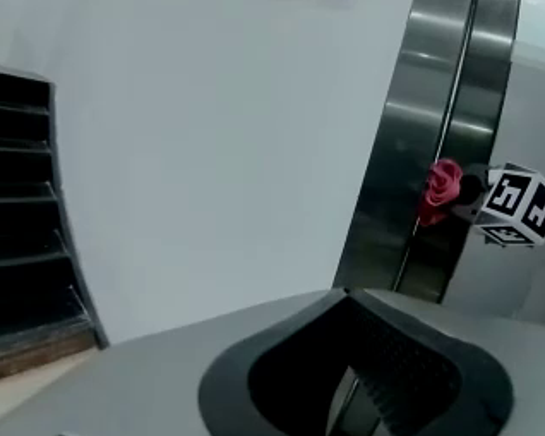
Q: Say which is nearer to the lens: pixel column 263, row 175 or pixel column 173, row 136. Answer in JSON.
A: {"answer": "pixel column 263, row 175"}
Q: Say which is nearer to the lens: pixel column 271, row 282 or pixel column 326, row 272. Answer in JSON.
A: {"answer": "pixel column 326, row 272"}
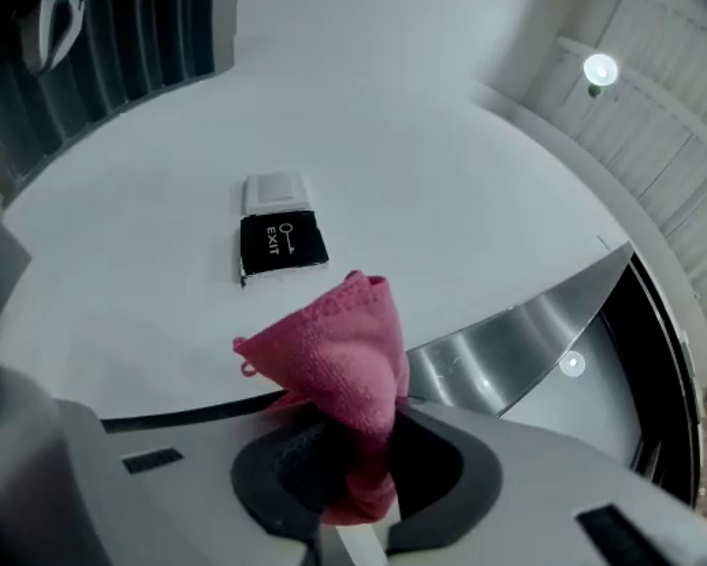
Q: Say which is nearer to the lens: pixel column 397, row 274 or pixel column 334, row 156. Answer in JSON.
A: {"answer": "pixel column 397, row 274"}
Q: Say which is nearer to the lens: pixel column 264, row 382 or pixel column 350, row 131. Answer in JSON.
A: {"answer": "pixel column 264, row 382"}
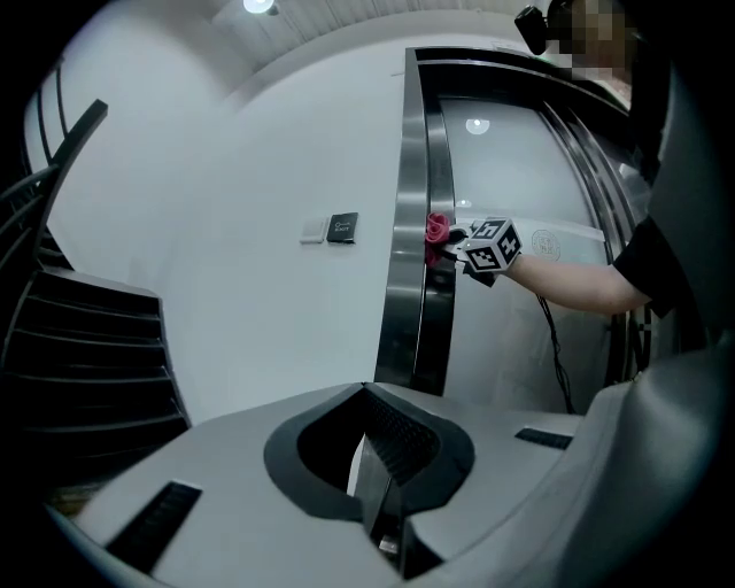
Q: Say which is nearer to the lens: pixel column 478, row 295 or pixel column 481, row 246. Answer in JSON.
A: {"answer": "pixel column 481, row 246"}
Q: Say which is nearer to the lens: pixel column 227, row 179 or pixel column 268, row 283. Answer in JSON.
A: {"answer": "pixel column 268, row 283"}
